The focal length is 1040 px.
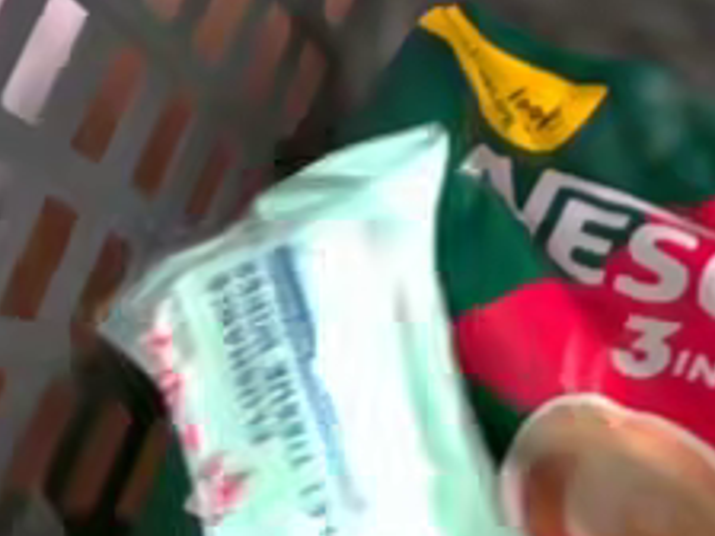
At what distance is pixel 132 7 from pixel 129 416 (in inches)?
3.94

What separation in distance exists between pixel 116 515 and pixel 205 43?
0.114m

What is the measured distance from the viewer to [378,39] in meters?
0.311

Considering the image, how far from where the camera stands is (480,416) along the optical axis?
0.711ft

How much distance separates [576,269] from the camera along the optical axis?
22.8 cm

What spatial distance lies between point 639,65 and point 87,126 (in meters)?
0.141

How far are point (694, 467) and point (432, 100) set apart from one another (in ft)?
0.357

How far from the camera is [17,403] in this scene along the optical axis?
22.9 cm

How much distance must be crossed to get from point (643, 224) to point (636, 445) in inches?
2.11

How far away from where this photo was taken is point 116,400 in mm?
258

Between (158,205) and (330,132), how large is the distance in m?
0.067

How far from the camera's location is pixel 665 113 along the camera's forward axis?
25.9 cm

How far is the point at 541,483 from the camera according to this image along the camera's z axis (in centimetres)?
21.0

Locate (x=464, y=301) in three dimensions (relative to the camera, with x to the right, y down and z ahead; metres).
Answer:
(0.023, 0.007, 0.224)

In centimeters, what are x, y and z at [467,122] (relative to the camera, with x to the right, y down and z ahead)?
(2.7, -3.6, 25.2)

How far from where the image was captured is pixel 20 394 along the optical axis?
0.229 m

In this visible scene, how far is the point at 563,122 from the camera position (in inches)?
10.24

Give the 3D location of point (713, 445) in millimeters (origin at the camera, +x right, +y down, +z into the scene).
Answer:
(70, 35, 201)
